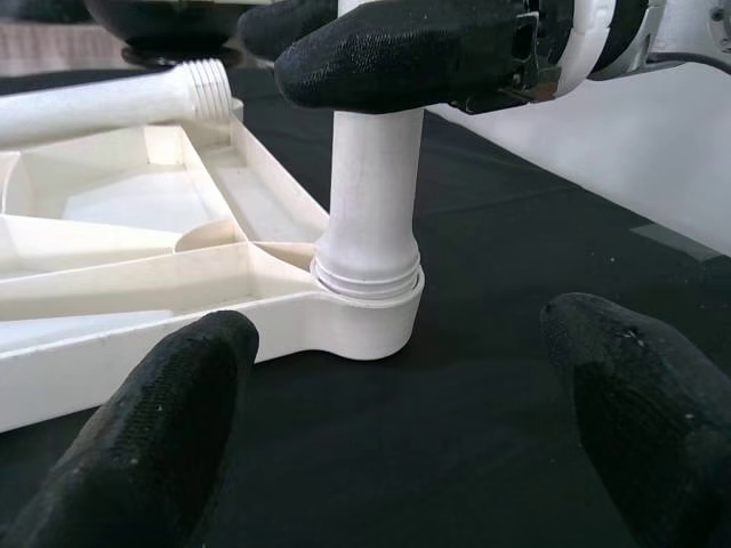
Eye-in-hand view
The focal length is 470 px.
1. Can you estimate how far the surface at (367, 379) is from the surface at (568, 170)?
38.9 centimeters.
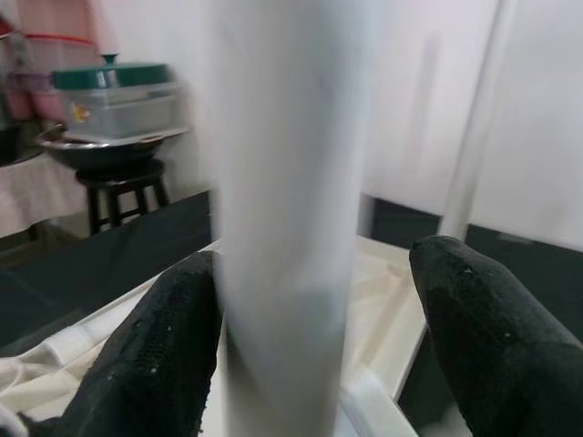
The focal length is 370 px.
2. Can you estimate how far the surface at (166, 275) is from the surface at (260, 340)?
2.4 centimeters.
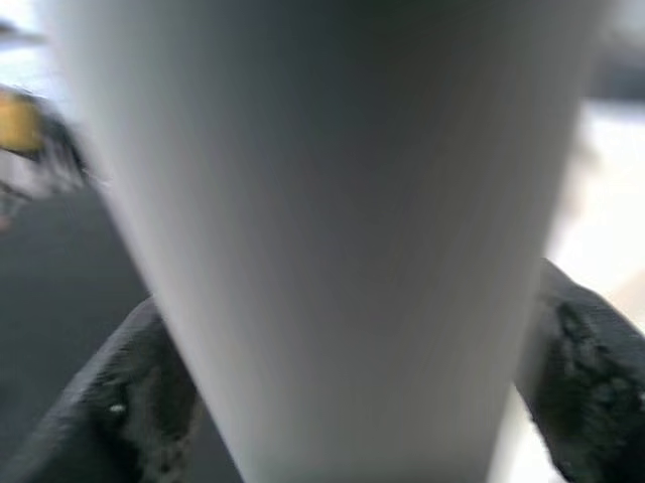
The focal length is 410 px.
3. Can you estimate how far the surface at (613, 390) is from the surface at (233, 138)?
6.1 centimeters.
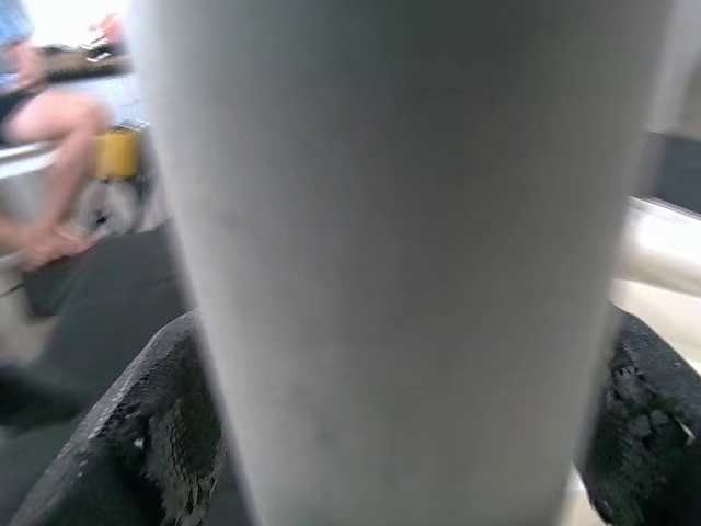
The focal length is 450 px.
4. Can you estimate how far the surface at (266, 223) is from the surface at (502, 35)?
2.9 centimeters.
